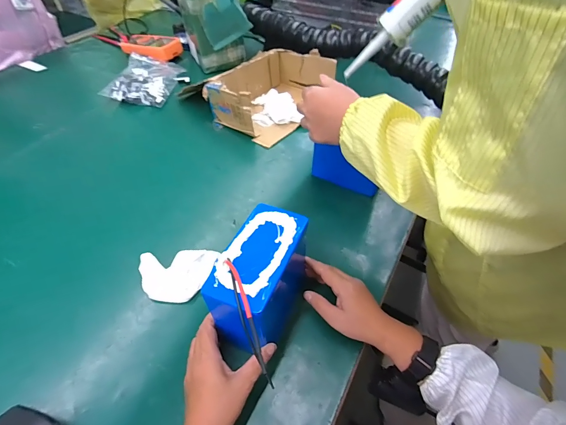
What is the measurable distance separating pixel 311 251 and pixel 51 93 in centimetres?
92.5

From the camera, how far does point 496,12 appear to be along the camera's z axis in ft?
0.64

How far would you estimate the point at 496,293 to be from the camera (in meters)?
0.51

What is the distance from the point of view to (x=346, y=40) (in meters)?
0.81

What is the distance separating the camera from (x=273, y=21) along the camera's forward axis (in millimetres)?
894

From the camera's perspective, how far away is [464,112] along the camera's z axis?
10.09 inches

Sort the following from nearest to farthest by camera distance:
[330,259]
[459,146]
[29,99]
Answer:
1. [459,146]
2. [330,259]
3. [29,99]

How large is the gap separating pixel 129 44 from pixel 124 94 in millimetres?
294

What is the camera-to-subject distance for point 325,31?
2.698 ft

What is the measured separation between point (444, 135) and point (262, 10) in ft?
2.72

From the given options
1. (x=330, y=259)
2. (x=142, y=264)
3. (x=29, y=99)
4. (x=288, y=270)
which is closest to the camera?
(x=288, y=270)

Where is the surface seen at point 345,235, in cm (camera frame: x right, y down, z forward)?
(11.9, 4.2, 58.3)

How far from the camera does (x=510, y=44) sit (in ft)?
0.64

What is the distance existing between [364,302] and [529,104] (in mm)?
300

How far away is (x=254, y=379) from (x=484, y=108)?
0.36 metres

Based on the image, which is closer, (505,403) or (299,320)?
(505,403)

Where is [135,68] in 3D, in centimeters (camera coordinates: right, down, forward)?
(-41.2, -40.6, 92.7)

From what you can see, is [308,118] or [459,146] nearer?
[459,146]

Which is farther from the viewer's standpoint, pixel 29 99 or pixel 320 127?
pixel 29 99

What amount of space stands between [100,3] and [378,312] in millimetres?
1606

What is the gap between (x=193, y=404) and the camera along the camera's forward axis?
1.157ft

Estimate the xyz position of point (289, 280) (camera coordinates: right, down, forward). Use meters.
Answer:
(0.011, 0.097, 0.457)

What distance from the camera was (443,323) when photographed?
73.7cm
